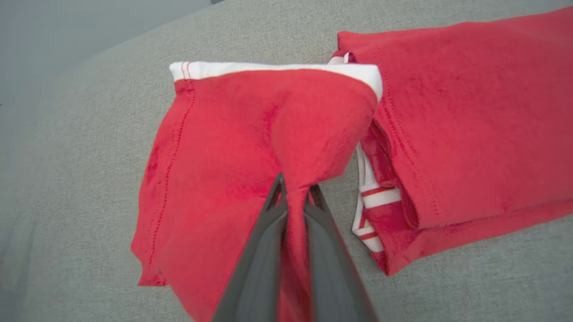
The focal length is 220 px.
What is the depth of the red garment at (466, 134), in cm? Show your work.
True size ≈ 14.7 cm
Edge pixels: (455, 25), (478, 240)
Size in the image = sqrt((478 - 455)^2 + (240 - 25)^2) = 216 px
Distance = focal length * true size / size in the image = 220 * 14.7 / 216 = 15.0 cm
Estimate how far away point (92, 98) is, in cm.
28.9
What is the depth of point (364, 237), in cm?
15.0
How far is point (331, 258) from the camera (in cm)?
6.2
